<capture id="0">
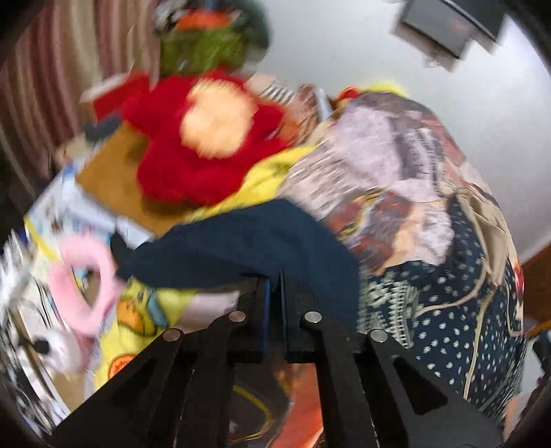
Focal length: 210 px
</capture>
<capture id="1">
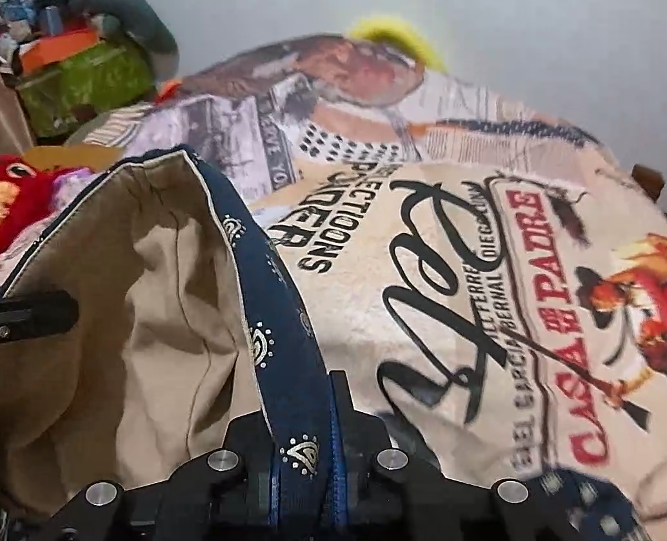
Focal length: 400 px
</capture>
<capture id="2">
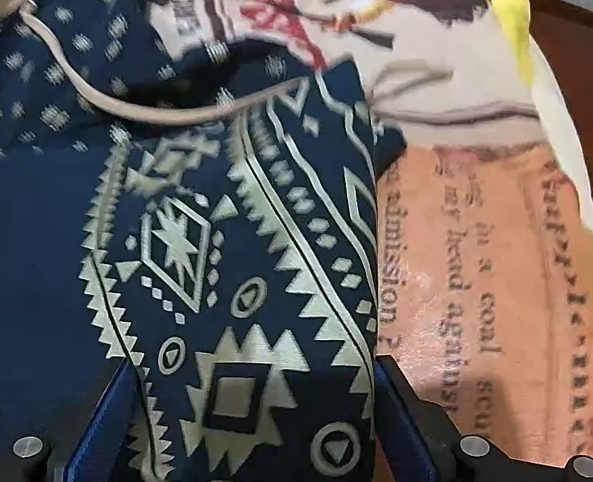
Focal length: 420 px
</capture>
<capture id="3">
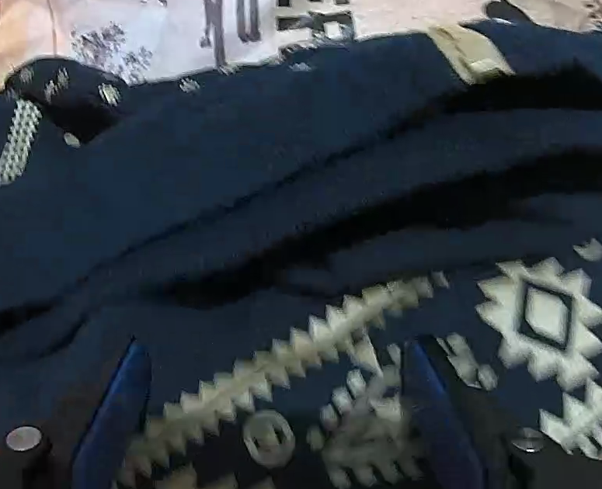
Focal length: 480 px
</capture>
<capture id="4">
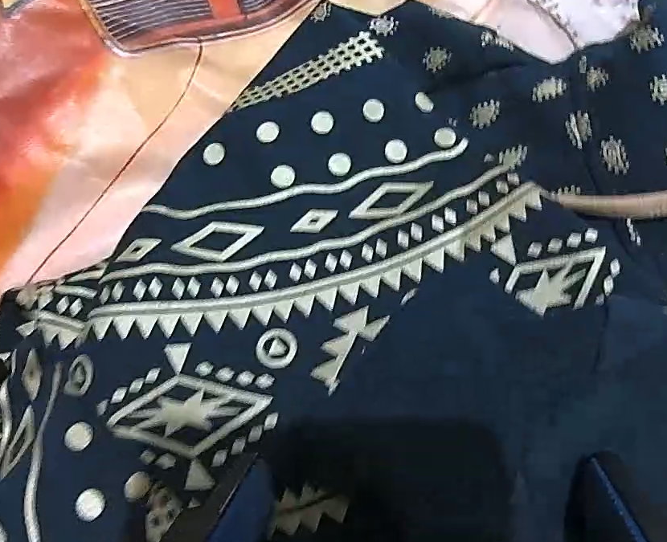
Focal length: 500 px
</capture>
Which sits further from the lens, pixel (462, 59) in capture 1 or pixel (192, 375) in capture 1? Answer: pixel (462, 59) in capture 1
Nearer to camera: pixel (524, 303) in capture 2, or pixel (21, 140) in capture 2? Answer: pixel (524, 303) in capture 2
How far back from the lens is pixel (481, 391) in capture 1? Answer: about 21.6 cm
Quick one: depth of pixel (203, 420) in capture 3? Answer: about 11.0 cm
